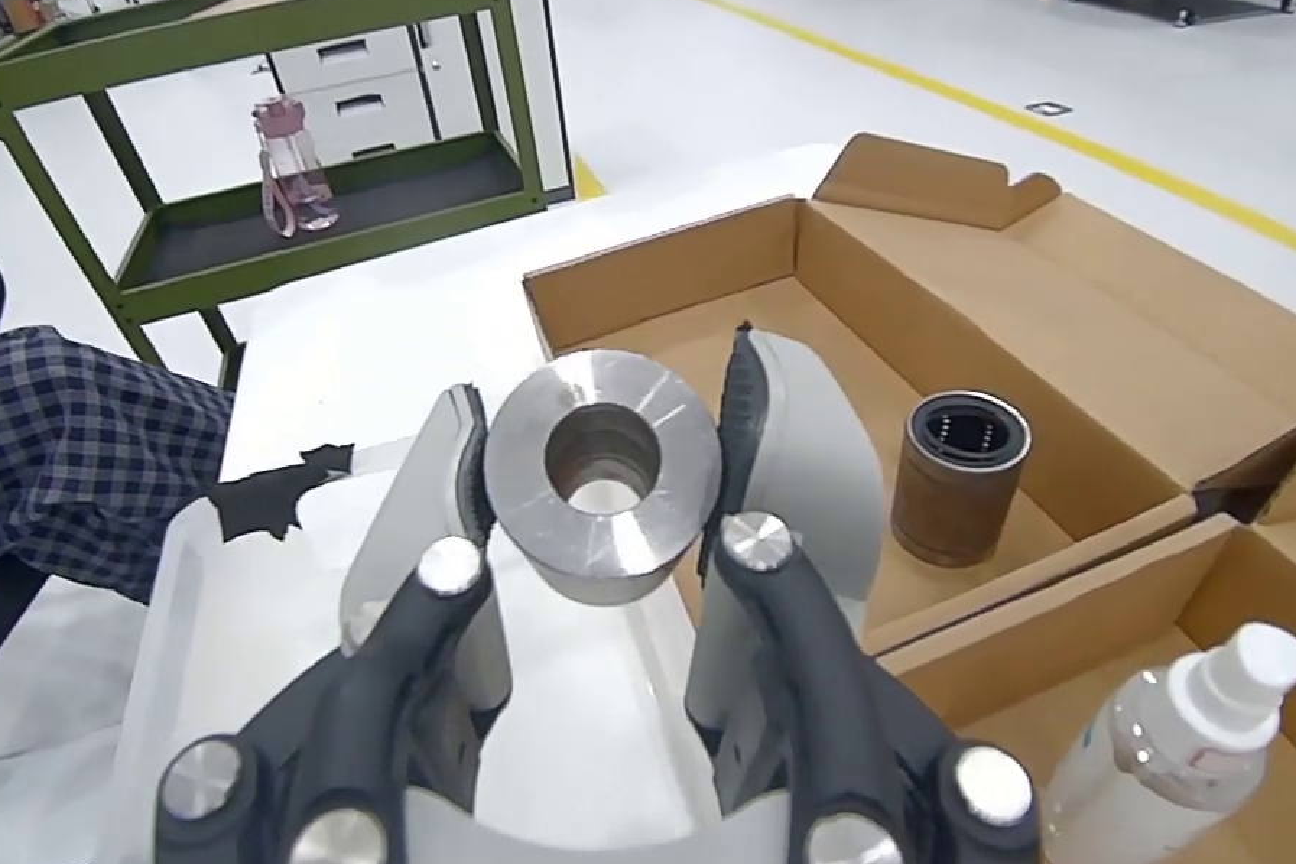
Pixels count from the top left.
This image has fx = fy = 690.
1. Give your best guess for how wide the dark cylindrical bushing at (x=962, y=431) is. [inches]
About 2.0in.
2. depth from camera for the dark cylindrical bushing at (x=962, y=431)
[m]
Roughly 0.324m from the viewpoint.
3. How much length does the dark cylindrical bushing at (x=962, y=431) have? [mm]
Roughly 85mm at its longest.
